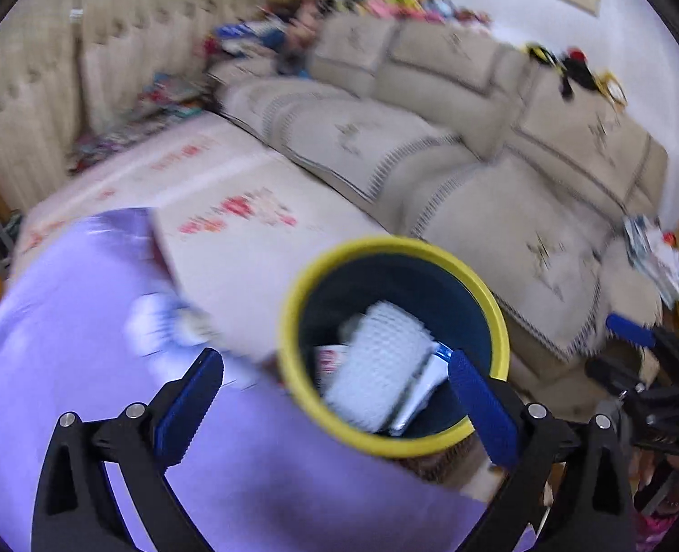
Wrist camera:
> What's nearer the camera in this picture, the spot at pixel (513, 330) or the spot at pixel (366, 414)?
a: the spot at pixel (366, 414)
b: the spot at pixel (513, 330)
a
> How far from the camera would you say the spot at pixel (192, 162) is?
a: 32.8 in
b: 50.3 in
c: 77.1 in
b
> Estimate how far from the lens the spot at pixel (135, 375) is.
a: 6.0 in
b: 3.5 in
c: 2.0 in
a
> What's the camera depth reading for the spot at pixel (304, 111)?
a: 42.1 in
b: 73.8 in
c: 24.0 in
d: 129.3 in
a
> How far does the spot at pixel (140, 78) lie from the point of view of this shot?
a: 35.0 in
b: 56.8 in
b
> Depth reading at the spot at pixel (124, 199)?
a: 86.8 in
b: 42.6 in
b
